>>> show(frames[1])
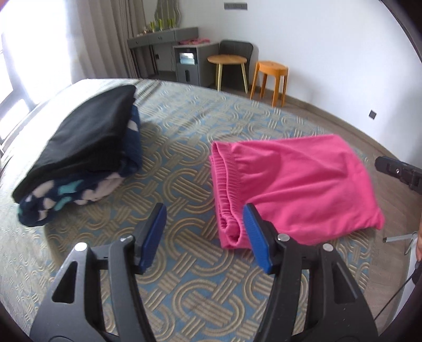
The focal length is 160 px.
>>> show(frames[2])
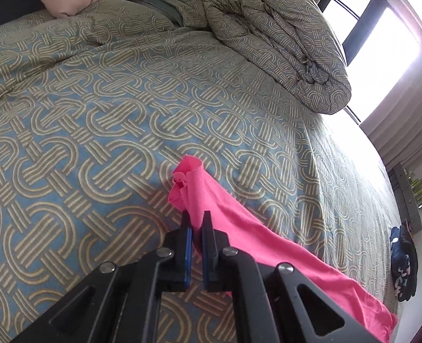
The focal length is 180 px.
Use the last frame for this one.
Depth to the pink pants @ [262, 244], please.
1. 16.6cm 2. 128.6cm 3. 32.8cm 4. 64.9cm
1
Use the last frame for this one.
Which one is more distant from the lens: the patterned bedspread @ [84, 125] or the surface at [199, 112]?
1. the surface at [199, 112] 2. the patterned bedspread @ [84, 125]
1
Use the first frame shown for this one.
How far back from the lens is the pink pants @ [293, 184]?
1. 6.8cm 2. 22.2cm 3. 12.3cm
2
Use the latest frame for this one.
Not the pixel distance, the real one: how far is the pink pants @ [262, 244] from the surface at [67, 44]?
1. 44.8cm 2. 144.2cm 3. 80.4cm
1
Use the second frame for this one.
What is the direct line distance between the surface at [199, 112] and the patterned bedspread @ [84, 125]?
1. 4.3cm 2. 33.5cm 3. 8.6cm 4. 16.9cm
4
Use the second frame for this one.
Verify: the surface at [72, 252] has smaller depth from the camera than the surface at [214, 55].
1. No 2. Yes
2
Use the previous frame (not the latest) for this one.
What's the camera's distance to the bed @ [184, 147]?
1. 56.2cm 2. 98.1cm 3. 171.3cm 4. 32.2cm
4
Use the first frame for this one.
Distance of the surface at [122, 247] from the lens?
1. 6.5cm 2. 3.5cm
1
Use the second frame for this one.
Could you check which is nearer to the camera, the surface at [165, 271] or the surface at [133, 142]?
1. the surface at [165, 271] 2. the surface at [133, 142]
1
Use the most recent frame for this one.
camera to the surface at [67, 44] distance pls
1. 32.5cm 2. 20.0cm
2
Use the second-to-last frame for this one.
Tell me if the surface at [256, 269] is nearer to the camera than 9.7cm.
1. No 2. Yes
1
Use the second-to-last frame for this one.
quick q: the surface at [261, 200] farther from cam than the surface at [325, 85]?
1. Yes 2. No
2
